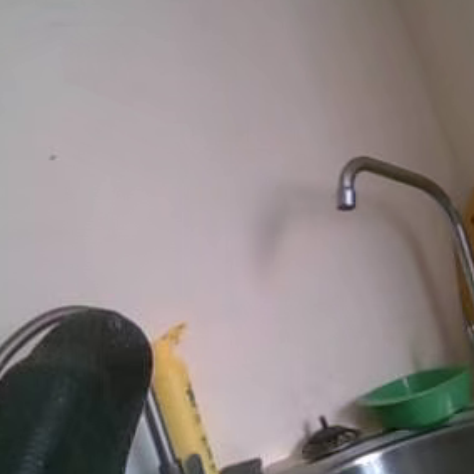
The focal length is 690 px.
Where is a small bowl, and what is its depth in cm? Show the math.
Location: (426, 399)
Opposite edges: (374, 412), (470, 388)
Size in the image = sqrt((470 - 374)^2 + (412 - 388)^2) = 99 px
True size: about 11.9 cm
Depth = focal length * true size / size in the image = 690 * 11.9 / 99 = 82.9 cm
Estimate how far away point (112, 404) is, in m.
0.085
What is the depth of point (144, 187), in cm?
83.0
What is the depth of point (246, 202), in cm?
86.5
